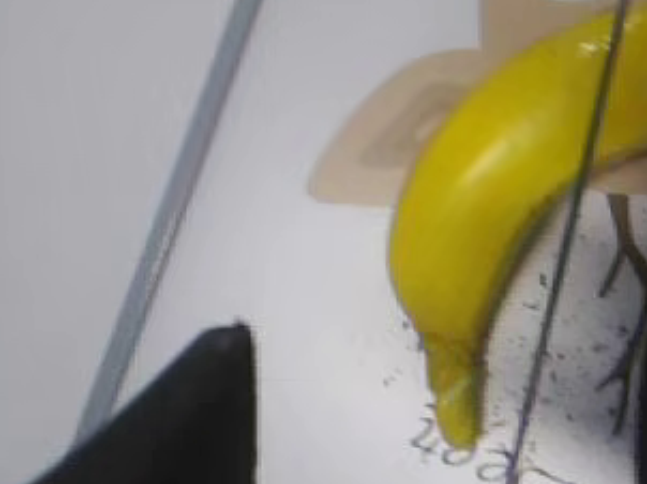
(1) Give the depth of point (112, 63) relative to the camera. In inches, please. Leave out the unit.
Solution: 12.2
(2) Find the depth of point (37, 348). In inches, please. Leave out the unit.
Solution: 12.4
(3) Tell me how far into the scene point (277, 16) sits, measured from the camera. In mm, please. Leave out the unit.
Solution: 290
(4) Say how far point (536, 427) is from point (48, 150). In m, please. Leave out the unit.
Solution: 0.160
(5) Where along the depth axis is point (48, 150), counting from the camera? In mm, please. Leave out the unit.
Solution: 316
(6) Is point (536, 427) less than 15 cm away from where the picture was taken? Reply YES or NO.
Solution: NO
